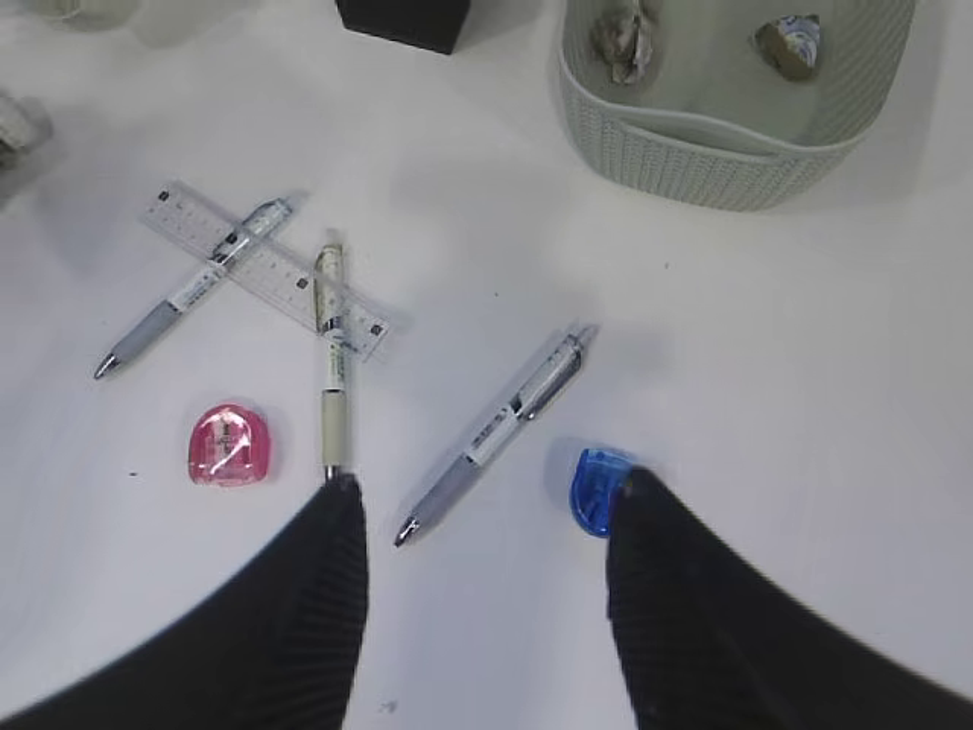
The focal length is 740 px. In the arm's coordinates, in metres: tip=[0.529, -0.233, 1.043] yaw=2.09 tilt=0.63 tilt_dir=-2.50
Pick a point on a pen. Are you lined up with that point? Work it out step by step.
Pen: at (563, 364)
Where the gripper would land if lowered vertically: (516, 489)
Gap right in the picture ≈ 0.025 m
Gap up in the picture ≈ 0.064 m
Picture right, in the arm's axes = (cos(yaw), sin(yaw)) = (cos(2.09), sin(2.09)) = (-0.496, 0.868)
Picture up, in the arm's axes = (-sin(yaw), cos(yaw)) = (-0.868, -0.496)
Move = gap right · picture right + gap up · picture up = 0.025 · (-0.496, 0.868) + 0.064 · (-0.868, -0.496) = (-0.068, -0.010) m
Goal = tip + move = (0.529, -0.233) + (-0.068, -0.010) = (0.461, -0.243) m
Distance to move = √((-0.068)² + (-0.010)²) = 0.069 m
Lined up (within 0.02 m)? 0.069 ≥ 0.02, so no
